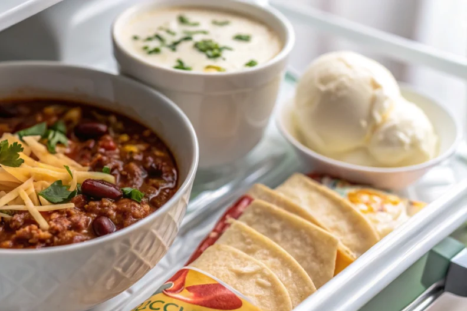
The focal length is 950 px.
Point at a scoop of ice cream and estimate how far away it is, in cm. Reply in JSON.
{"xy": [342, 101], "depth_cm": 55.1}
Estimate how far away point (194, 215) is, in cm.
54.0
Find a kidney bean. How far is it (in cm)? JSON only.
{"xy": [100, 189], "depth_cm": 46.0}
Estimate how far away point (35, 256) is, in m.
0.41
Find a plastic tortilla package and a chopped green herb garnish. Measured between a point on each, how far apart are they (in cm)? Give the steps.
Plastic tortilla package: at (266, 260), depth: about 48.2 cm
Chopped green herb garnish: at (58, 192), depth: about 46.0 cm
Gap across the image: about 10.9 cm
Depth gap = 48.2 - 46.0 = 2.2 cm
Total distance = sqrt(gap across the image^2 + depth gap^2) = sqrt(10.9^2 + 2.2^2) = 11.1 cm
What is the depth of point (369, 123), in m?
0.55
